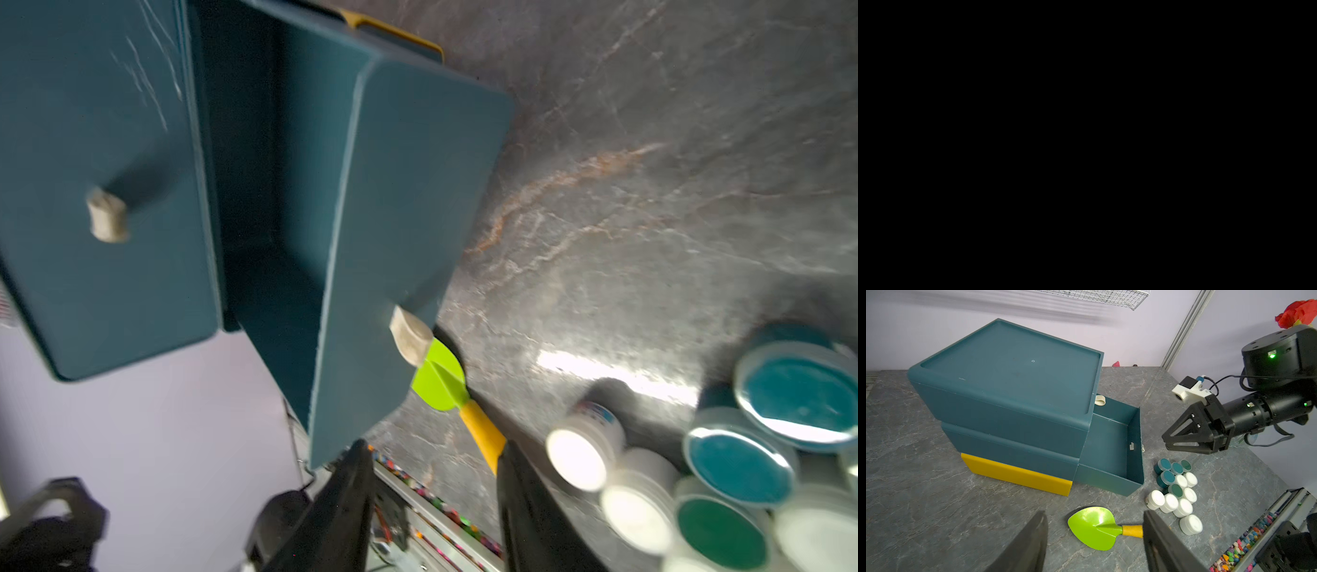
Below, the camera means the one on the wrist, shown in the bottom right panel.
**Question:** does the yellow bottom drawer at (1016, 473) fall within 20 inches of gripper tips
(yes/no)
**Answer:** yes

